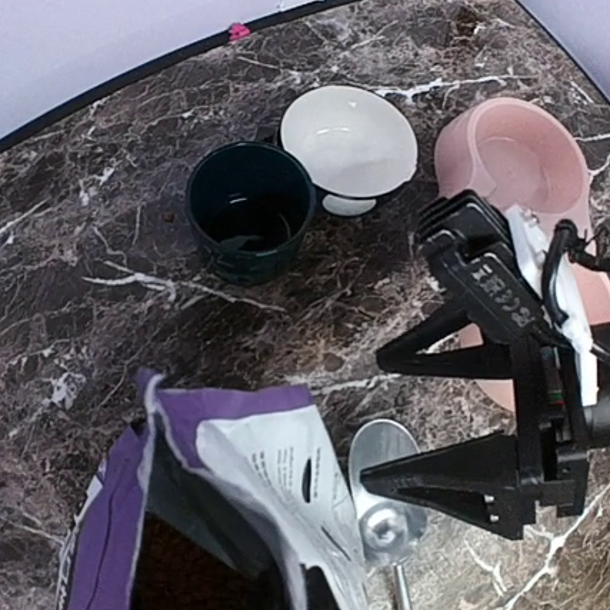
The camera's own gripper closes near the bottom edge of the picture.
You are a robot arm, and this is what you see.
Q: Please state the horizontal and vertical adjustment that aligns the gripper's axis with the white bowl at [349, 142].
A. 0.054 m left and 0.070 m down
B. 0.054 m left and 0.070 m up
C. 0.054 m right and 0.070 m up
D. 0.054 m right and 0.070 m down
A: C
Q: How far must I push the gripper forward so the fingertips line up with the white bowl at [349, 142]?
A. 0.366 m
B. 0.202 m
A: A
